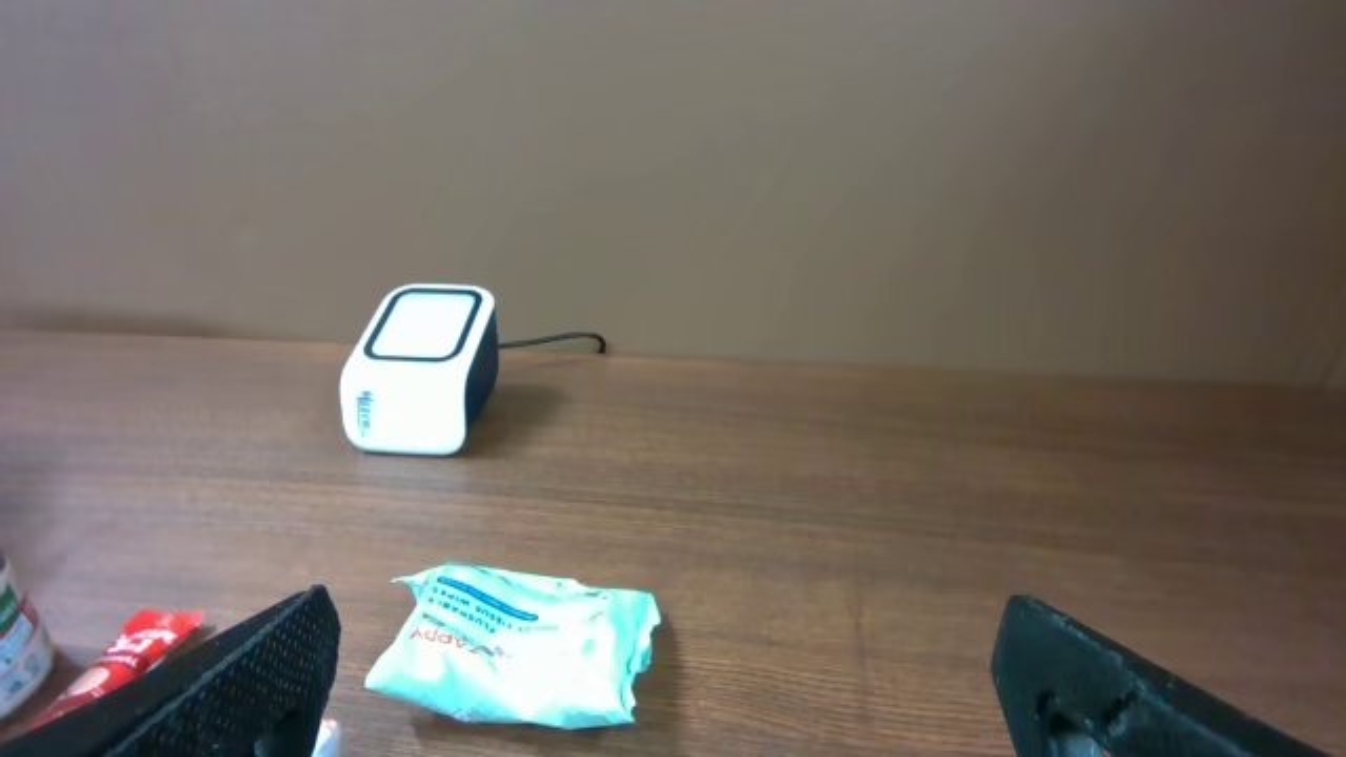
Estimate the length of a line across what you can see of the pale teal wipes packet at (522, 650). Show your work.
Physical size ≈ 10.5 cm
Edges: (398, 633), (646, 668)
Size in pixels = sqrt((646 - 398)^2 + (668 - 633)^2) = 250 px
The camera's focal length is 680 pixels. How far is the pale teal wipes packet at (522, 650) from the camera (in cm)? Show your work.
Depth = focal length * physical size / size in pixels = 680 * 10.5 / 250 = 28.6 cm
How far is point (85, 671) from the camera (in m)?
0.311
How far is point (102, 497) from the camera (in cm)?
43.4
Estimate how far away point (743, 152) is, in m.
0.552
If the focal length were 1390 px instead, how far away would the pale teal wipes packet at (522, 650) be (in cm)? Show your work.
Depth = focal length * physical size / size in pixels = 1390 * 10.5 / 250 = 58.4 cm
